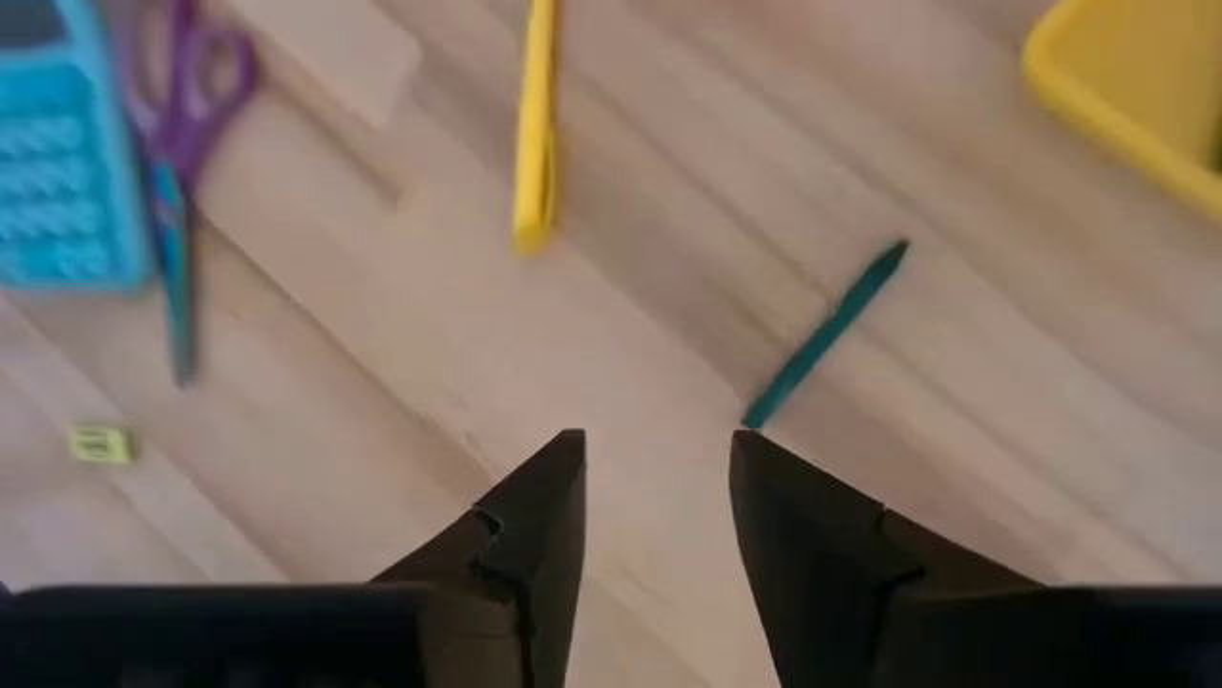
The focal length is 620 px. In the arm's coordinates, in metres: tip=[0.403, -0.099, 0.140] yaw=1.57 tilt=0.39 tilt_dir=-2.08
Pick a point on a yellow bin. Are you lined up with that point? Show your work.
Yellow bin: at (1121, 56)
Where the gripper would land: (756, 336)
Error right in the image ≈ 0.106 m
Error up in the image ≈ 0.091 m
Image right, in the arm's axes = (cos(yaw), sin(yaw)) = (cos(1.57), sin(1.57)) = (0.001, 1.000)
Image up, in the arm's axes = (-sin(yaw), cos(yaw)) = (-1.000, 0.001)
Move = error right * image right + error up * image up = 0.106 * (0.001, 1.000) + 0.091 * (-1.000, 0.001) = (-0.091, 0.106) m
Target = tip + move = (0.403, -0.099) + (-0.091, 0.106) = (0.312, 0.007) m
Distance to move = sqrt((-0.091)^2 + 0.106^2) = 0.140 m
Lined up (within 0.02 m)? 0.140 >= 0.02, so no
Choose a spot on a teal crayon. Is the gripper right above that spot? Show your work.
Teal crayon: at (875, 276)
Where the gripper would land: (756, 336)
Error right in the image ≈ 0.041 m
Error up in the image ≈ 0.024 m
Image right, in the arm's axes = (cos(yaw), sin(yaw)) = (cos(1.57), sin(1.57)) = (0.001, 1.000)
Image up, in the arm's axes = (-sin(yaw), cos(yaw)) = (-1.000, 0.001)
Move = error right * image right + error up * image up = 0.041 * (0.001, 1.000) + 0.024 * (-1.000, 0.001) = (-0.024, 0.041) m
Target = tip + move = (0.403, -0.099) + (-0.024, 0.041) = (0.379, -0.058) m
Distance to move = sqrt((-0.024)^2 + 0.041^2) = 0.048 m
Lined up (within 0.02 m)? 0.048 >= 0.02, so no
